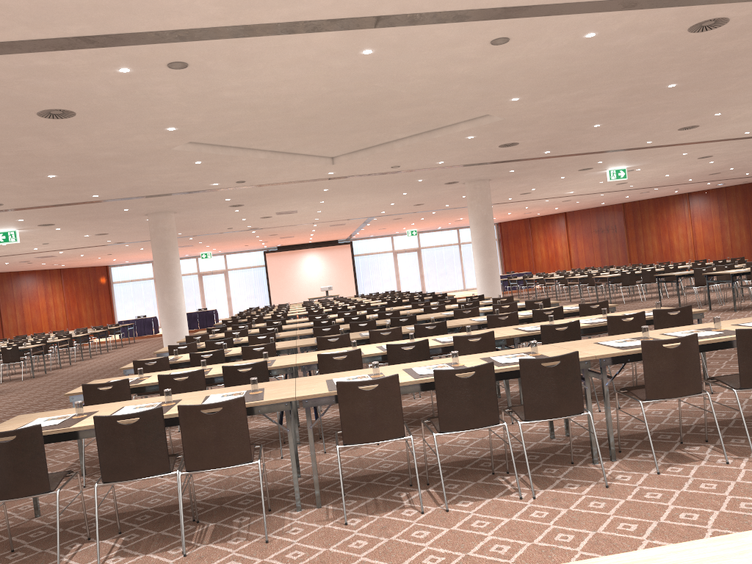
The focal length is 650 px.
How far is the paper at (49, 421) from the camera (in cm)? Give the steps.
Edges: (18, 428), (74, 415)
Actual size ~ 42.9 cm
Apparent size = sqrt((74 - 18)**2 + (428 - 415)**2) = 57 px
Distance from the camera = focal length * actual size / apparent size = 650 * 42.9 / 57 = 489.2 cm
